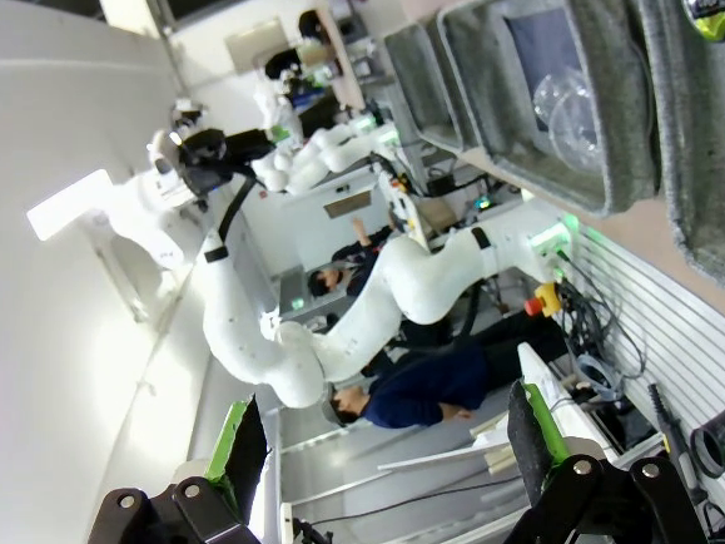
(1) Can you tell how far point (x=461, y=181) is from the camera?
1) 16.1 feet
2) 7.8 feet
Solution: 2
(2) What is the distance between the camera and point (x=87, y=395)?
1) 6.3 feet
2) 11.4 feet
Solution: 1
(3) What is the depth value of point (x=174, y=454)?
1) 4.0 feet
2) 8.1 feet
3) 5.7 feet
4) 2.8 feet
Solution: 2
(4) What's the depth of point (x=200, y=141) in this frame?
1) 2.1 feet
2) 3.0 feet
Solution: 1
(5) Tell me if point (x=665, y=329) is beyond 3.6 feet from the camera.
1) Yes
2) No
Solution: 2
